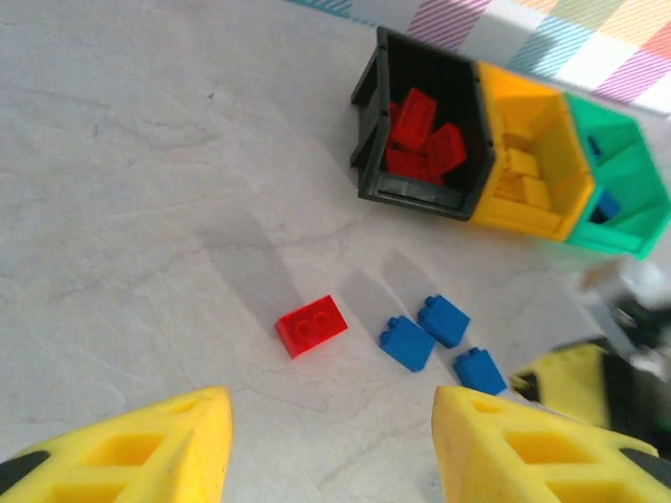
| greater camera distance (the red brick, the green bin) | green bin |
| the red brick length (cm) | 5 |
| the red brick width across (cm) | 3 |
